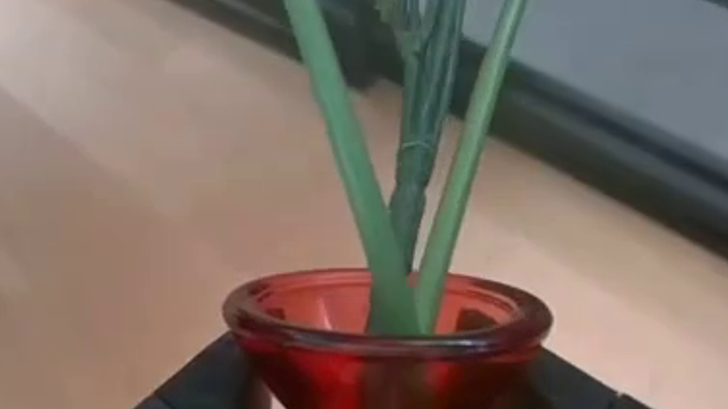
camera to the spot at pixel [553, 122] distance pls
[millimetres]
Approximately 218 mm.

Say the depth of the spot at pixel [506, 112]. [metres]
0.227 m, roughly.

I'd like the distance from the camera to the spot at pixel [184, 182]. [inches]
Looks like 8.9 in.

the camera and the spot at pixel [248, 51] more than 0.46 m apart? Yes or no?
no

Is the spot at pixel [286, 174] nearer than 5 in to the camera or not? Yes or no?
no

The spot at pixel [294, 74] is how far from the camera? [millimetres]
Depth: 254 mm.

